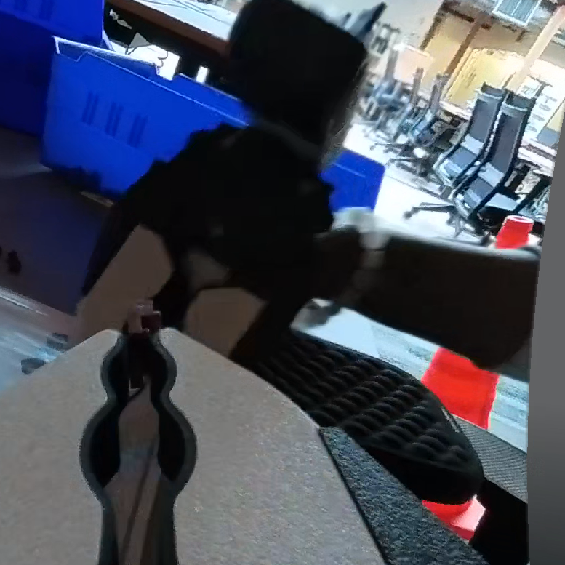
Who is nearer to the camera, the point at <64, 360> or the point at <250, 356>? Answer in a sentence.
That would be the point at <64, 360>.
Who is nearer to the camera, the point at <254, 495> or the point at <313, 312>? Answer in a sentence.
That would be the point at <254, 495>.
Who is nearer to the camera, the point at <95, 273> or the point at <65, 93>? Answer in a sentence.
That would be the point at <95, 273>.
